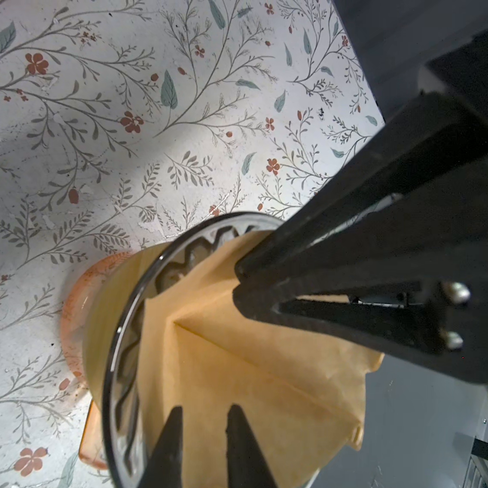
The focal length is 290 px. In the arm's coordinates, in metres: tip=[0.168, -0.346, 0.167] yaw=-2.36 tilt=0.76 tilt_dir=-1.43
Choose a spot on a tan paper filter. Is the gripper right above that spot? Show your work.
Tan paper filter: at (260, 379)
Spot straight below the gripper: (103, 350)
Offset right in the image ≈ 0.045 m
Offset up in the image ≈ 0.003 m
Image right, in the arm's axes = (cos(yaw), sin(yaw)) = (cos(-2.36), sin(-2.36)) = (-0.710, -0.704)
Image up, in the arm's axes = (-sin(yaw), cos(yaw)) = (0.704, -0.710)
Move = offset right × image right + offset up × image up = 0.045 × (-0.710, -0.704) + 0.003 × (0.704, -0.710) = (-0.030, -0.034) m
New position = tip + move = (0.168, -0.346) + (-0.030, -0.034) = (0.138, -0.380) m
Length of the move = √((-0.030)² + (-0.034)²) = 0.045 m
Lined up (within 0.02 m)? 0.045 ≥ 0.02, so no
